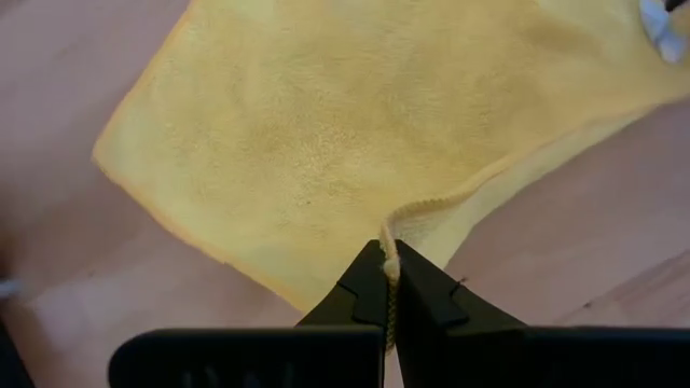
what depth is the point at (x=522, y=85) at
No need to be exact. Reply in plain English.
I'd say 0.22 meters.

Looking at this photo, what's the depth of the point at (x=479, y=191)? No need to be exact. Reply in plain English.
Maybe 0.22 meters.

Give the 3D distance separating the point at (x=657, y=186) and the point at (x=231, y=171). No need to be exact. Reply in plain English.
My estimate is 0.27 meters.

the depth at the point at (x=348, y=213)? No need to be exact. Reply in plain English.
That's 0.23 meters.

How far off is the point at (x=348, y=213) from the point at (x=522, y=85)? No need to be exact. Reply in plain English.
Estimated: 0.14 meters.

Camera distance of the point at (x=231, y=171)? No need to be exact. Reply in plain English.
It's about 0.23 meters away.

Find the distance between the point at (x=401, y=253) and the point at (x=540, y=203). No need to be exact. Reply in plain English.
Roughly 0.16 meters.

